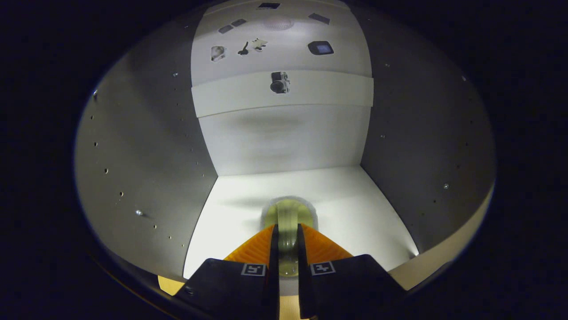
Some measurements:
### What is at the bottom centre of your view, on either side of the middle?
Those are the two black and orange fingers of my gripper, with black and white square markers on them.

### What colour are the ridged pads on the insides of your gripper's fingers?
They are orange.

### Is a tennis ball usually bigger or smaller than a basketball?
A tennis ball is much smaller than a basketball.

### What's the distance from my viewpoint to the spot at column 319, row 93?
approximately 22.1 cm

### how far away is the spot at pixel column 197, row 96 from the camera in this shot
approximately 20.0 cm

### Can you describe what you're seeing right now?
Through a round wide-angle view, I see my gripper's two fingers around a greenish, translucent round object on a white surface, with dark side panels dotted with holes and a pale panel bearing several small dark pictures or stickers at the back.

